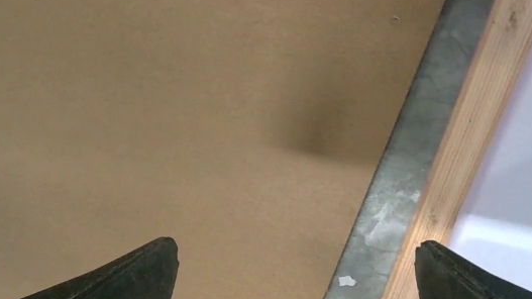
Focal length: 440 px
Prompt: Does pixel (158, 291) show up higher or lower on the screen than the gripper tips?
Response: Lower

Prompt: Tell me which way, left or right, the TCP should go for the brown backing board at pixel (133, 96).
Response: Left

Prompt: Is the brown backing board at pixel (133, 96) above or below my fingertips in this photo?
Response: Above

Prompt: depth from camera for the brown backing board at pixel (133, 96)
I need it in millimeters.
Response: About 211 mm

